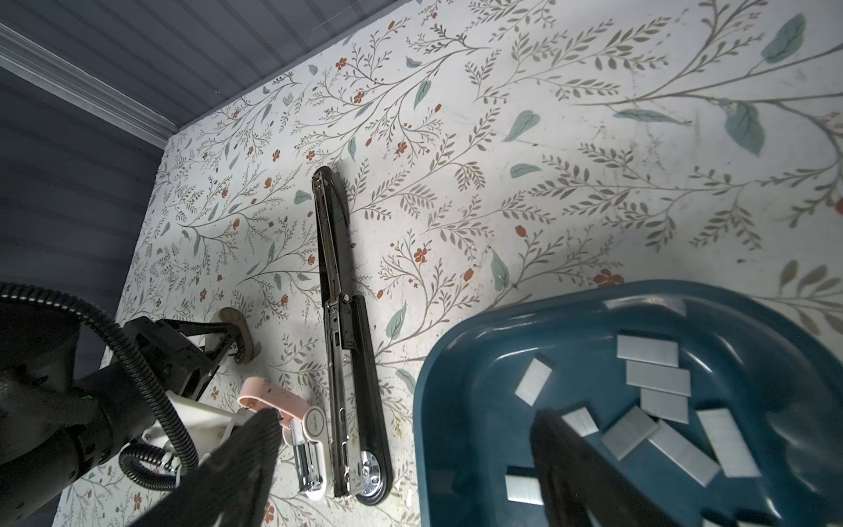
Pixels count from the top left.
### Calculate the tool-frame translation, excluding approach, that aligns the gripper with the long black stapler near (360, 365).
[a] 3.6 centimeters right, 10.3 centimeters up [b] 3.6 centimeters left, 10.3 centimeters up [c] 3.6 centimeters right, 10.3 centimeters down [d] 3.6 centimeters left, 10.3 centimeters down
d

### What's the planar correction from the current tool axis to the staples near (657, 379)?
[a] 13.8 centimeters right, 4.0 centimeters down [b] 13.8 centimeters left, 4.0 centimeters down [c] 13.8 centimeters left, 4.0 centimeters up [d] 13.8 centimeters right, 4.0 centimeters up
a

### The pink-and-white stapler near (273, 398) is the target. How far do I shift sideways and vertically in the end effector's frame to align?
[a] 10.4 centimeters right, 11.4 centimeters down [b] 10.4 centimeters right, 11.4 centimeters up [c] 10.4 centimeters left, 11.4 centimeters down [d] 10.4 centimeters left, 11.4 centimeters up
c

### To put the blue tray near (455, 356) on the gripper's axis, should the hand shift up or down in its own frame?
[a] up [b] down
b

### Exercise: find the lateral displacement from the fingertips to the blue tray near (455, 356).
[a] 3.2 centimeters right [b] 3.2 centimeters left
a

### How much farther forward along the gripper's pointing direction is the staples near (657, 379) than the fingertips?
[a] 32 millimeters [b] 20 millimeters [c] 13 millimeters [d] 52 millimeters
d

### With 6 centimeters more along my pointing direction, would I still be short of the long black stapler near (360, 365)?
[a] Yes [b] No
a

